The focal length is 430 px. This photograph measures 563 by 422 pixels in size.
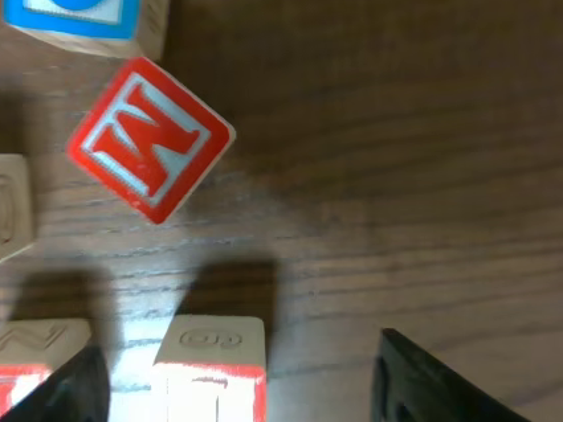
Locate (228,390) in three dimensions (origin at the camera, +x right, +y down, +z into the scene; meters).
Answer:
(-0.014, 0.048, 0.112)

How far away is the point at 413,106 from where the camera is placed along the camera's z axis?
13.5 centimetres

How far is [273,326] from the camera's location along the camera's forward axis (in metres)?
0.14

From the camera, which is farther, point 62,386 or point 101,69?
point 101,69

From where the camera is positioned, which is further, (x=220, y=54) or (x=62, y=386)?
(x=220, y=54)

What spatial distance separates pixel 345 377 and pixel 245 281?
4.8 cm

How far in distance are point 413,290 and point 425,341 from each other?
0.061 feet

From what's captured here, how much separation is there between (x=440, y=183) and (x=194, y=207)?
0.252ft

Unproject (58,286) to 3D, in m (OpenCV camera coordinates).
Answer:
(-0.075, 0.025, 0.136)

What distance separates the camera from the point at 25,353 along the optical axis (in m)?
0.11

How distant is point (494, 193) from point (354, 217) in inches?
1.71

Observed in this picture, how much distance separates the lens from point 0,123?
0.413 ft

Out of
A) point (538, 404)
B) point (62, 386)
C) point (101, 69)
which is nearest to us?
point (62, 386)

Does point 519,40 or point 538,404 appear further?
point 538,404

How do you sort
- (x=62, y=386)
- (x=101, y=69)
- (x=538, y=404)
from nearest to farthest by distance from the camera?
(x=62, y=386), (x=101, y=69), (x=538, y=404)

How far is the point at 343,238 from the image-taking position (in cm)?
14.0

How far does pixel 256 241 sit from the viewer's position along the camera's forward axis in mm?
138

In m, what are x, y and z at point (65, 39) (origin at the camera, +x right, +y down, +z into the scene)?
(-0.054, -0.043, 0.102)

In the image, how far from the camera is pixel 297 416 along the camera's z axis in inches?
5.88

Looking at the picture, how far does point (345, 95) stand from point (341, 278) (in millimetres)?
57

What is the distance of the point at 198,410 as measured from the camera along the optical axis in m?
0.11

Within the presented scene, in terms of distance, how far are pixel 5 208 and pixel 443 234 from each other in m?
0.13

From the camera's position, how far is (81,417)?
0.249ft
